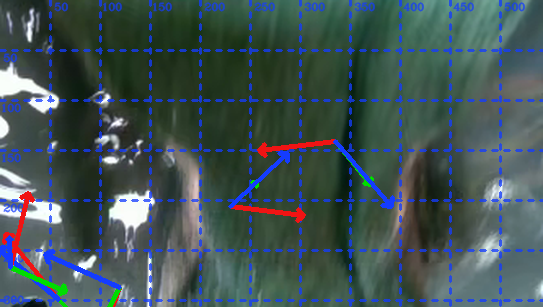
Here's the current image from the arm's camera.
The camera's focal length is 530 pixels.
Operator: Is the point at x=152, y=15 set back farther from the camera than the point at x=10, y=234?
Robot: No.
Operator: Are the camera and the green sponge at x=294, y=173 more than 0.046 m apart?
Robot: Yes.
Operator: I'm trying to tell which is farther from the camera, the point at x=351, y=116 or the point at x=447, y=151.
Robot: the point at x=447, y=151
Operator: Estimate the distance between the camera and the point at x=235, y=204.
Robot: Depth: 0.082 m.
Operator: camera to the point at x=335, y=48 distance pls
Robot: About 0.070 m.
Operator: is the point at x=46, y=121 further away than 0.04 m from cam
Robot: Yes.
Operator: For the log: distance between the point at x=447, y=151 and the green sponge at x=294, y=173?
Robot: Roughly 0.034 m.
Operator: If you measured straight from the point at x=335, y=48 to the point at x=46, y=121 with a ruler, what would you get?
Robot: The distance is about 0.050 m.
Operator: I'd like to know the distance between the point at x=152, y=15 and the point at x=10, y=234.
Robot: Approximately 0.058 m.
